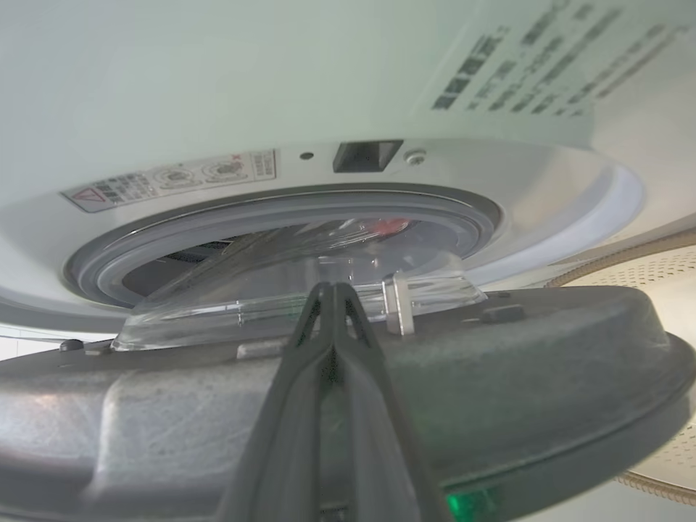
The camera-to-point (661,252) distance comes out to 316 mm.
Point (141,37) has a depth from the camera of 61 mm.
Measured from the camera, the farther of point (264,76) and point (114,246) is point (114,246).
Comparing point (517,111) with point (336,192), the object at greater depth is point (336,192).
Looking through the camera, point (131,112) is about 74 mm away.
